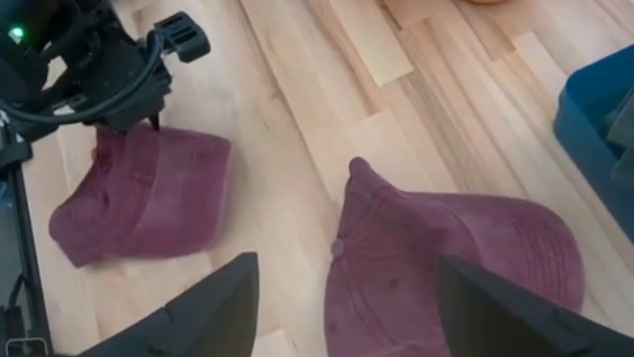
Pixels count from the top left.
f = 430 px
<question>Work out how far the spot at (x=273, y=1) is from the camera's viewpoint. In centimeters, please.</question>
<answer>51.5 cm</answer>
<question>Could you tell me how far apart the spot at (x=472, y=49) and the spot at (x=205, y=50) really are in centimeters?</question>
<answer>26.6 cm</answer>
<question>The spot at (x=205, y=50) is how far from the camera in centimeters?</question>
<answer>38.9 cm</answer>
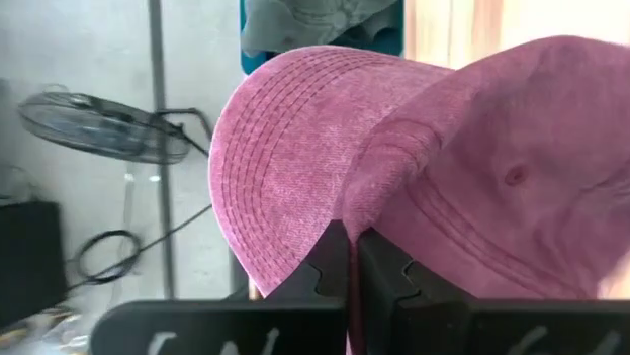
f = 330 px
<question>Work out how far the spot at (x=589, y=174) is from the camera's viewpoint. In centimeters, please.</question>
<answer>12.6 cm</answer>
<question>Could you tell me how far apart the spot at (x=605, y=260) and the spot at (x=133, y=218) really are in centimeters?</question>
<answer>186.3 cm</answer>
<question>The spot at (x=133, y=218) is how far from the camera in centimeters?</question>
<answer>166.7 cm</answer>
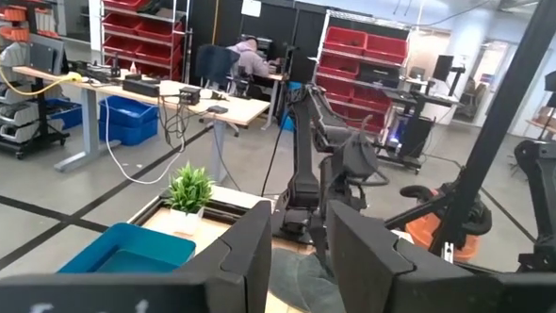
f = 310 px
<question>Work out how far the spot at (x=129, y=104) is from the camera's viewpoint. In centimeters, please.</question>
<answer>341.7 cm</answer>
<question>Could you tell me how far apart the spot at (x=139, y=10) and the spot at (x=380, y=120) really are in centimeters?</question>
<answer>401.9 cm</answer>
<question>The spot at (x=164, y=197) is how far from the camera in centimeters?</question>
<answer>84.1 cm</answer>
